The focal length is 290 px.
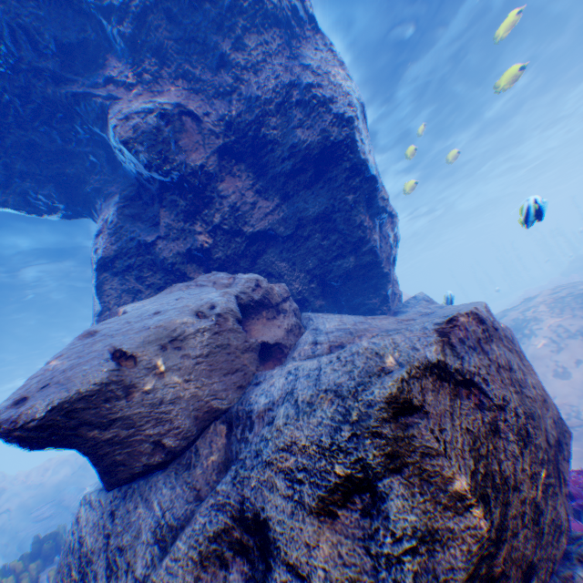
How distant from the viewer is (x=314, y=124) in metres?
5.07

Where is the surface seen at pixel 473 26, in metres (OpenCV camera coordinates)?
(7.41, -10.79, 11.89)

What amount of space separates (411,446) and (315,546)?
76 centimetres

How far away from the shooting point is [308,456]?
187 centimetres

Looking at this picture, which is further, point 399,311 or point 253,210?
point 399,311

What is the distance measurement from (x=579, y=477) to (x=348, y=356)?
4.22 meters

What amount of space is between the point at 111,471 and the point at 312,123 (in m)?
5.52

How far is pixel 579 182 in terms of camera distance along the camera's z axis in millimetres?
58500

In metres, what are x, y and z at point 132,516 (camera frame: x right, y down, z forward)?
(-1.33, 1.89, 2.45)

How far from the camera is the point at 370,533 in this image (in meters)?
1.53

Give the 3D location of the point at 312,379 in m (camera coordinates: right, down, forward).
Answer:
(0.18, 0.73, 2.43)

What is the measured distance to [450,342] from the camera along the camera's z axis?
2361 mm

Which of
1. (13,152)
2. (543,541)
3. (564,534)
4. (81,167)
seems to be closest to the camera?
(543,541)

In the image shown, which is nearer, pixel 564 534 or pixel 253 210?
pixel 564 534

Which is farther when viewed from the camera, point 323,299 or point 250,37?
point 323,299

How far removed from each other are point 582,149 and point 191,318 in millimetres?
53073

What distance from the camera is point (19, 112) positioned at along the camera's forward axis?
468cm

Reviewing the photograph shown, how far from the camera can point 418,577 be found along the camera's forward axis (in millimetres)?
1409

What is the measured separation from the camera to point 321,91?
199 inches

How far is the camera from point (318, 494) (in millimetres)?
1720

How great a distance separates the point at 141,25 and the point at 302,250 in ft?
14.9

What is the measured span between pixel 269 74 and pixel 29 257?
14.6 metres

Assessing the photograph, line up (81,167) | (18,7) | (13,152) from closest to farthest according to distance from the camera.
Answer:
(18,7) → (13,152) → (81,167)
